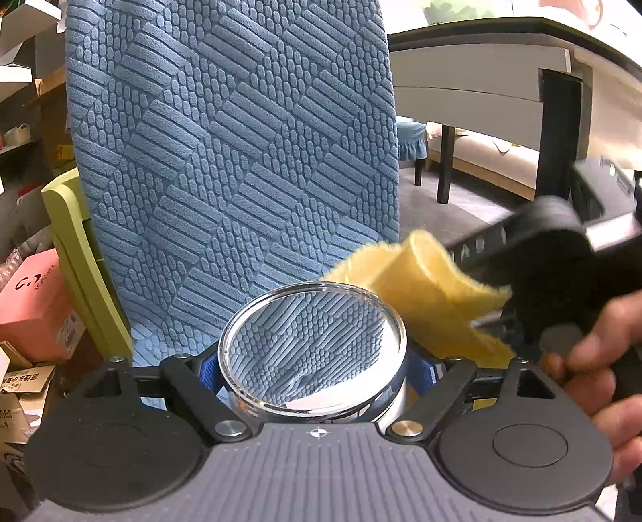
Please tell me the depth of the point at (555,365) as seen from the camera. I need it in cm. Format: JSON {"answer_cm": 9.9}
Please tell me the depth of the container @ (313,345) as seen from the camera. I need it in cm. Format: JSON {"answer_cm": 11.2}
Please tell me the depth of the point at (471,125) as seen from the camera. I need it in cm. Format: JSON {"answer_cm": 40.2}
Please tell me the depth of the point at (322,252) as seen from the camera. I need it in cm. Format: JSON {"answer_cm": 32.2}
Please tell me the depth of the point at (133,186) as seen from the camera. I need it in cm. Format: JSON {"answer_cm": 23.0}
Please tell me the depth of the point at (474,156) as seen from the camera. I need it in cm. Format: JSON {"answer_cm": 150.6}
